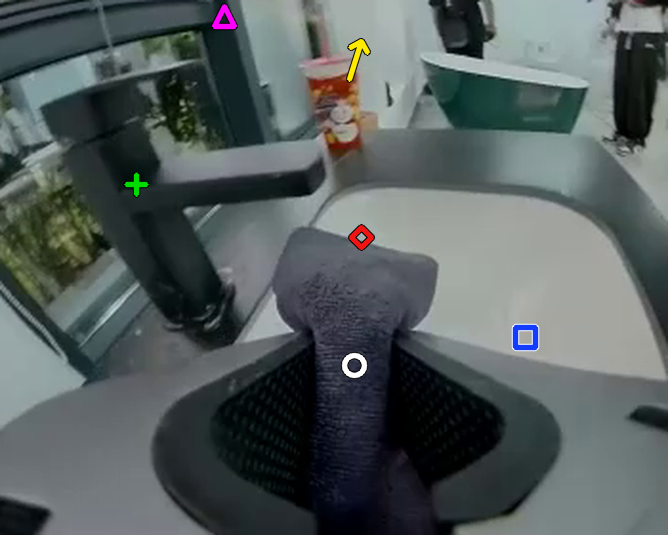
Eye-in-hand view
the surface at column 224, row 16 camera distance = 566 millimetres.
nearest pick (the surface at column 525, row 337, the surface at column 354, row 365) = The surface at column 354, row 365.
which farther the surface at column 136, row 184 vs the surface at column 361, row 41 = The surface at column 361, row 41.
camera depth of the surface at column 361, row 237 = 281 millimetres.
